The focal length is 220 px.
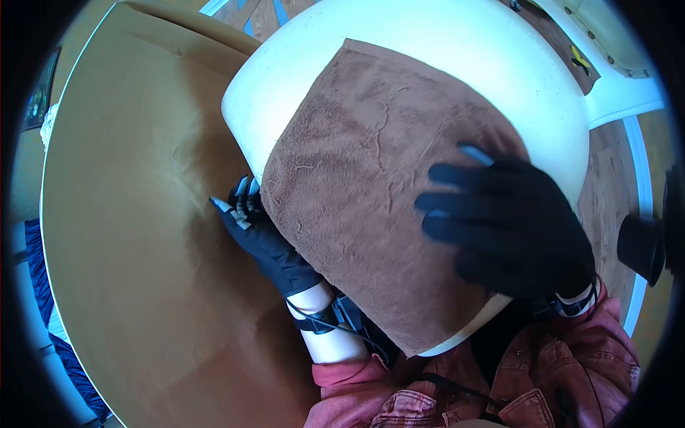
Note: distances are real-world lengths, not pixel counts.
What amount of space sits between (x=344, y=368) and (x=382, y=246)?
0.688 ft

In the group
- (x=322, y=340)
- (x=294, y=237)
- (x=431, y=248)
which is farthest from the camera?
(x=322, y=340)

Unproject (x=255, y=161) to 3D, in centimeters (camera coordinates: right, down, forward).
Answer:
(-11.7, -7.2, 25.9)

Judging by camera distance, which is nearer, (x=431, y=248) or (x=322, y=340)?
(x=431, y=248)

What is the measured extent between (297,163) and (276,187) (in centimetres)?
4.1

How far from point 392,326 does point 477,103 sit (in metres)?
0.251

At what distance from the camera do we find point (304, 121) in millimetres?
214

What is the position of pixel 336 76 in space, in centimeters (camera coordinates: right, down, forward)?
(-1.0, -15.0, 19.8)

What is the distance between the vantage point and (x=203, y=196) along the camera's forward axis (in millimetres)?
282

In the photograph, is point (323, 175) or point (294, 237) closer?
point (323, 175)

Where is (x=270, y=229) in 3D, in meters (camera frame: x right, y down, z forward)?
(-0.097, 0.015, 0.268)

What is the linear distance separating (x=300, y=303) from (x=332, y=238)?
4.98 inches

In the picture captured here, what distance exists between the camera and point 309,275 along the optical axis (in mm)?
284

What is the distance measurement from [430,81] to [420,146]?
0.069 metres

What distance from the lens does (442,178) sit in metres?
0.176

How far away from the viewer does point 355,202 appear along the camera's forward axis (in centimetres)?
20.9

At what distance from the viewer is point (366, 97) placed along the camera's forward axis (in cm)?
19.2

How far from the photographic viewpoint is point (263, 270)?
11.27 inches

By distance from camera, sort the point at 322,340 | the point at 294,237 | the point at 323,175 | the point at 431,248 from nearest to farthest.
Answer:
the point at 431,248 < the point at 323,175 < the point at 294,237 < the point at 322,340

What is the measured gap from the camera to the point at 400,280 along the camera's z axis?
0.205 metres

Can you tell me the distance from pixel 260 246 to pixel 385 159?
18.1cm

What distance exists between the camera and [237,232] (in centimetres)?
25.5
